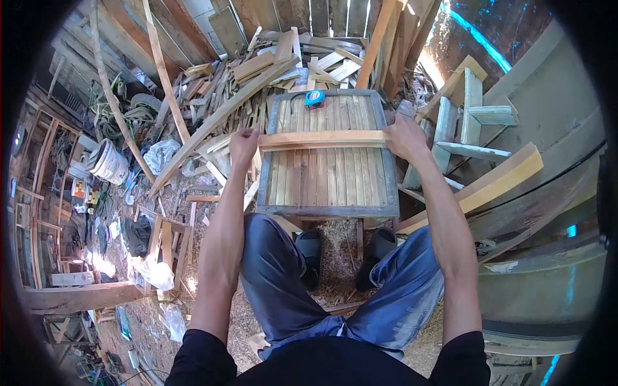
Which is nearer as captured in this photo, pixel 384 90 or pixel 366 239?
pixel 366 239

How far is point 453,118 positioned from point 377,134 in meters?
0.371

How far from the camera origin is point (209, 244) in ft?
0.942

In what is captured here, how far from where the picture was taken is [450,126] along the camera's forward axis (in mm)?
524

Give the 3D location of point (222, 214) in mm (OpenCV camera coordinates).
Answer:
(-156, 27, 319)

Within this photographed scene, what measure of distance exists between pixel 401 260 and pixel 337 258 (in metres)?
0.397

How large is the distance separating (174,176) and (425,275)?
1.265m

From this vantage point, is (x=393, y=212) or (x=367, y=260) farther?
(x=367, y=260)

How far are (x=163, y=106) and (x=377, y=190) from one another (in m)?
1.313

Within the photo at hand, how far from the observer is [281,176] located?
0.496 metres

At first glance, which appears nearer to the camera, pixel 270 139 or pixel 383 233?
pixel 270 139

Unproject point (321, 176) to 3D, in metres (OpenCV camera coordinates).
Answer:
(0.023, -0.055, 0.482)

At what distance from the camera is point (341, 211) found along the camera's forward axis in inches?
17.25

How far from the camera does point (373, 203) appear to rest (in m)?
0.444

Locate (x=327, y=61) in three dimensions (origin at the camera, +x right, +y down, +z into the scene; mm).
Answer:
(80, -692, 822)

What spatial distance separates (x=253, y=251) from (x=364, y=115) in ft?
1.517

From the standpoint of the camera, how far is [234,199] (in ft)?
1.128

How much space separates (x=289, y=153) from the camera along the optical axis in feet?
1.672

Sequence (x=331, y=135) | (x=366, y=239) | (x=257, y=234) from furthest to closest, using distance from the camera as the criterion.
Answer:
1. (x=366, y=239)
2. (x=331, y=135)
3. (x=257, y=234)

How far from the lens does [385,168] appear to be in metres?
0.461

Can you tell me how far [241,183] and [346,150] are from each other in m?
0.275

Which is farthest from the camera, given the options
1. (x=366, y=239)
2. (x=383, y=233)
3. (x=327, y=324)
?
(x=366, y=239)

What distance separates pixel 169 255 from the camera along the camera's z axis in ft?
2.366
